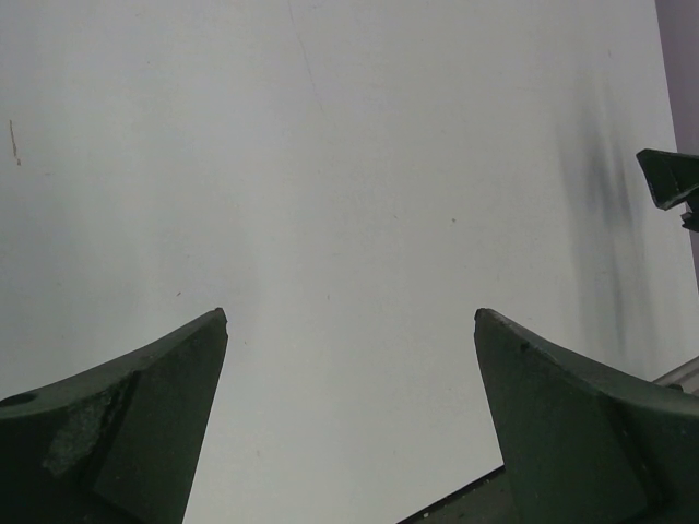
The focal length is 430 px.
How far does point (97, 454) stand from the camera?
0.245 ft

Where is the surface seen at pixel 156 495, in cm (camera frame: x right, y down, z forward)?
(-4.5, 5.2, 9.6)

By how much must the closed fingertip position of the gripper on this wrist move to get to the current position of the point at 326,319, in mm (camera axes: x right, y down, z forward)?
(-19, 24, 184)

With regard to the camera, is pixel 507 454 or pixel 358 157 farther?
pixel 358 157

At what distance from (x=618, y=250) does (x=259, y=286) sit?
19.72 inches

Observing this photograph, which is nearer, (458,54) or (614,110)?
(458,54)

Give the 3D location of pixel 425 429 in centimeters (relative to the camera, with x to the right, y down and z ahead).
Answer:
(6.4, 14.5, 37.7)

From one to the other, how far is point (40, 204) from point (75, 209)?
0.017 m

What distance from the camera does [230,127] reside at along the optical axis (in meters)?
0.305

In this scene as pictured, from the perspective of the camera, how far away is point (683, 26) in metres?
0.713

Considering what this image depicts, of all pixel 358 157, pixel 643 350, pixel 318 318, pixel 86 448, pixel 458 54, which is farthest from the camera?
pixel 643 350

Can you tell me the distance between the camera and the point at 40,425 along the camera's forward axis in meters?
0.061

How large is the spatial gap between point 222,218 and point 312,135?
0.333 feet

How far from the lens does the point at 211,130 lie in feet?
0.975

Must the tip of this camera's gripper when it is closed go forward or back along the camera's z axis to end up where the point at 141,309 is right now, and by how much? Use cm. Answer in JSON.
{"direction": "forward", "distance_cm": 11.7}

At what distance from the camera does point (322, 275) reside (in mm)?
335

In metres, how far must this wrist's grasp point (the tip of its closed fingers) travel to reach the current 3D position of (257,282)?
0.171

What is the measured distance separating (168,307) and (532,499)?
23.9 centimetres

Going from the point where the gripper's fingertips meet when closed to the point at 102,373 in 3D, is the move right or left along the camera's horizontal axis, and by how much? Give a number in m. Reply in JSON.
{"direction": "left", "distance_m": 0.051}

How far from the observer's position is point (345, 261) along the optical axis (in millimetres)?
347

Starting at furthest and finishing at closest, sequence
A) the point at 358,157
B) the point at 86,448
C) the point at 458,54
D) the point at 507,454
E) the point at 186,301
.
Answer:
the point at 458,54 → the point at 358,157 → the point at 186,301 → the point at 507,454 → the point at 86,448

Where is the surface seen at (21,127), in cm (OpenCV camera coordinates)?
(-18.9, -7.9, 24.1)

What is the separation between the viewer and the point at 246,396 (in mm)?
296

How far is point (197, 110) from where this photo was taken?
29.3 centimetres

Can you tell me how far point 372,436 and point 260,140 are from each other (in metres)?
0.250

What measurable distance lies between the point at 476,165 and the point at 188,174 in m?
0.284

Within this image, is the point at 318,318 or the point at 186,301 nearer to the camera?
the point at 186,301
